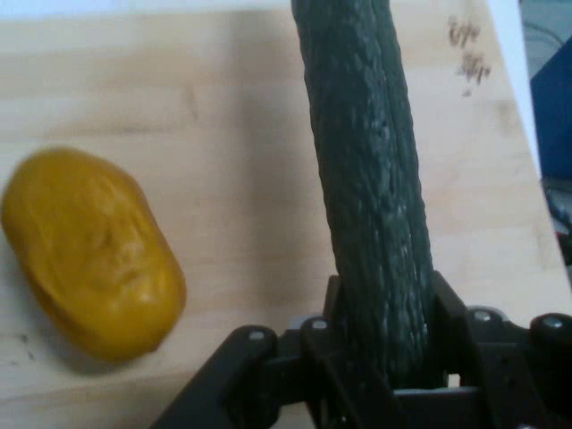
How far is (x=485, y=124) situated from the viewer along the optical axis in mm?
294

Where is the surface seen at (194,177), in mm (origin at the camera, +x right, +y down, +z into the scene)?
(-45, -18, 265)

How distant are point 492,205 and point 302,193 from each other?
0.10 m

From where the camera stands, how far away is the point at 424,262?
0.508 ft

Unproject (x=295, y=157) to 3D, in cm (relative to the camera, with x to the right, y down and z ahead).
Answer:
(0.4, -2.9, 27.5)

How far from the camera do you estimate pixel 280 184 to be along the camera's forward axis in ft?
0.89

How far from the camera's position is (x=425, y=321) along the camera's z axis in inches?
5.97

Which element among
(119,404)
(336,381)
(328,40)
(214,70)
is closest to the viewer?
(336,381)

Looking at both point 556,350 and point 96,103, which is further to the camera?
point 96,103

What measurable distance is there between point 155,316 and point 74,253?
0.04 meters

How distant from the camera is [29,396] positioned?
0.23 metres

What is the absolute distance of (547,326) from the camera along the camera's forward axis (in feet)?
0.45

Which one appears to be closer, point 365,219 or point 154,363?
point 365,219

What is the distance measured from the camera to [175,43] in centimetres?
28.4

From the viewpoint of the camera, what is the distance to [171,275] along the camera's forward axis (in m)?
0.21

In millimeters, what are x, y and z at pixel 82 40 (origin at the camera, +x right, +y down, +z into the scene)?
(-104, -88, 277)

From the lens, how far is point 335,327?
0.14m

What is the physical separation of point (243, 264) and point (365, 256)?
0.375 feet

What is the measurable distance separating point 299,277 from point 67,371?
0.11 m

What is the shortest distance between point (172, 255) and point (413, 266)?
104 millimetres

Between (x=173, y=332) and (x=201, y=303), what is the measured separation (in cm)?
1.8

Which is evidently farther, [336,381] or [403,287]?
[403,287]

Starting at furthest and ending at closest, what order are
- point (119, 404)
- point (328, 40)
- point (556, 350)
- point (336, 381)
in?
1. point (119, 404)
2. point (328, 40)
3. point (556, 350)
4. point (336, 381)
